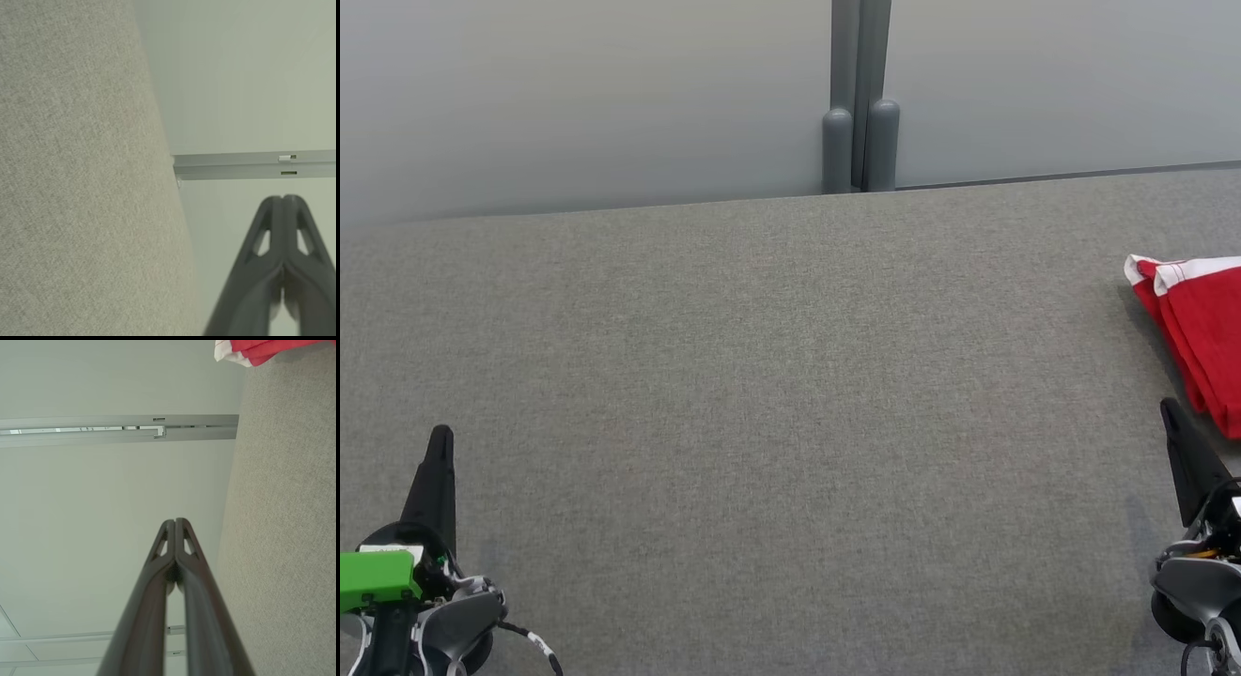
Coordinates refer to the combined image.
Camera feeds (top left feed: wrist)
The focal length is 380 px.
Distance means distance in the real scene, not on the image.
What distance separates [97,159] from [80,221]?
4.6 centimetres

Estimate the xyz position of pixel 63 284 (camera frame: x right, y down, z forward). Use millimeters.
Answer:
(-60, 69, 240)

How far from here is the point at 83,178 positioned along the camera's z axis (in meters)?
0.26

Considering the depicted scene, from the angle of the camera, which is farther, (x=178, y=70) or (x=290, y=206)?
(x=178, y=70)

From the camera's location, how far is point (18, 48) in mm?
219

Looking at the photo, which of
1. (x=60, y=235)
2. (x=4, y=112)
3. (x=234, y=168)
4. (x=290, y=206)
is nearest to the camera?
(x=290, y=206)

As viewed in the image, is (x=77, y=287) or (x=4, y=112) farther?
(x=77, y=287)

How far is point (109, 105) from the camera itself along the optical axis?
0.30 meters

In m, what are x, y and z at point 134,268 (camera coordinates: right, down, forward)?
(-0.026, 0.084, 0.324)

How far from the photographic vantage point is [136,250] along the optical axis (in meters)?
0.33

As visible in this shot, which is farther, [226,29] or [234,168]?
[234,168]

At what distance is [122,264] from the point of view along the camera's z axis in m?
0.30

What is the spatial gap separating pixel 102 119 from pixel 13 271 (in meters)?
0.12

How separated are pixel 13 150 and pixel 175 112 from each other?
0.56 m

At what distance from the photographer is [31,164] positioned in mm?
223

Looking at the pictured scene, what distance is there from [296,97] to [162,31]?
0.858ft

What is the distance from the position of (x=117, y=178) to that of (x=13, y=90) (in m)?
0.11

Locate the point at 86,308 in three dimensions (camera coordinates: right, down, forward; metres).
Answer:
(-0.051, 0.092, 0.259)

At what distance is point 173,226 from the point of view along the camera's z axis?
41.8cm

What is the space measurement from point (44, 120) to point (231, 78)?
0.51m

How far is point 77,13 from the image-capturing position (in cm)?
26.9

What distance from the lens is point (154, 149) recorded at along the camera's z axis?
0.38 meters

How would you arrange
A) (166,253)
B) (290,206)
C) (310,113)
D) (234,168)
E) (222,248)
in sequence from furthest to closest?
(222,248)
(234,168)
(310,113)
(166,253)
(290,206)
